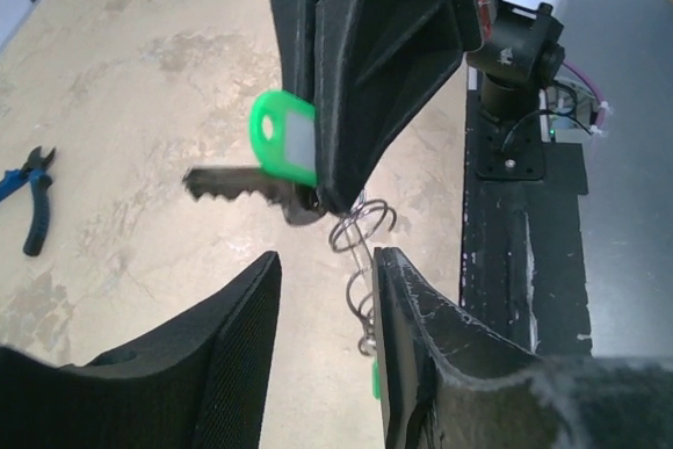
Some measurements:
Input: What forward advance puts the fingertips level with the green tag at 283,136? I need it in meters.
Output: 0.014 m
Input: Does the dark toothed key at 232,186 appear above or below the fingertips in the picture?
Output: above
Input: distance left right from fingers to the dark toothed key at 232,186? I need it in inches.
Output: left 0.9 in
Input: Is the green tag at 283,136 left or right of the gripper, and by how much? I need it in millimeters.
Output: left 12 mm
